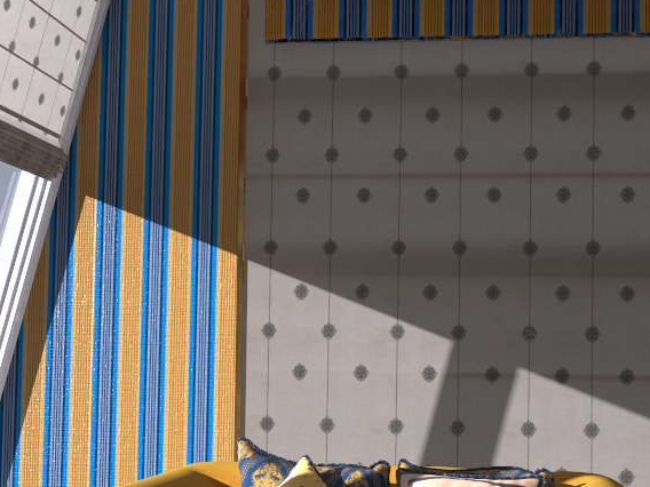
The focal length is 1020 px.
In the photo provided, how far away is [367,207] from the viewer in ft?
17.0

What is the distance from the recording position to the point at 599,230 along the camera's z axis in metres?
4.97

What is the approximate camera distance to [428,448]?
499cm

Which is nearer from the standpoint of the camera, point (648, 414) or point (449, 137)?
point (648, 414)

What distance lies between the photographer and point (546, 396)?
16.1ft

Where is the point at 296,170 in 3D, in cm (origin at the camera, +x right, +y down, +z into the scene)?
(-14, -37, 527)

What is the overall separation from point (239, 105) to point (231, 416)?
1598mm

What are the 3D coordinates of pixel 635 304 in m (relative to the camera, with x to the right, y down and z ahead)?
(1.53, 0.30, 4.90)

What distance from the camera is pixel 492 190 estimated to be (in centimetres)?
508

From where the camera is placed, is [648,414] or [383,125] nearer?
[648,414]

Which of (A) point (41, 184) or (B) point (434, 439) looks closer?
(B) point (434, 439)

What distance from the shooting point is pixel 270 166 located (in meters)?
5.30

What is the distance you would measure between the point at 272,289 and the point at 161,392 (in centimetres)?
78

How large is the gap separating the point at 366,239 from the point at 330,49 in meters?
1.00

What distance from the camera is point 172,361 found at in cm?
524

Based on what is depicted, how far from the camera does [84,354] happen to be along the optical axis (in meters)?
5.33

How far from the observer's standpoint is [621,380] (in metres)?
4.86

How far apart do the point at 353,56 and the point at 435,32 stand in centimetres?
44

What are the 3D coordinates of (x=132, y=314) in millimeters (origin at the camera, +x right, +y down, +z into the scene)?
(-990, 372, 5306)

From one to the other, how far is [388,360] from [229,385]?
82cm

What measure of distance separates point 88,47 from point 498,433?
2882 mm
